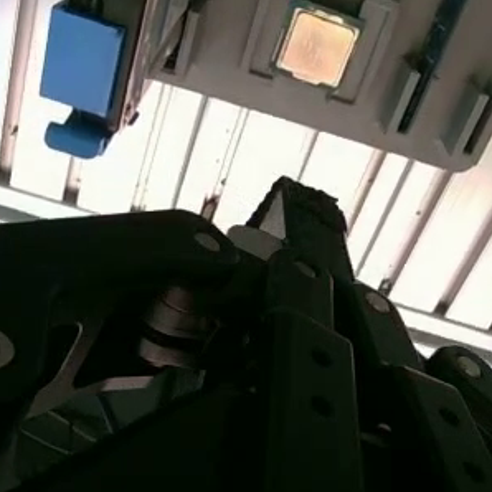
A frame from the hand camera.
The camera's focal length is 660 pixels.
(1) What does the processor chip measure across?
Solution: 34 mm
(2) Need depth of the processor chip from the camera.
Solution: 314 mm
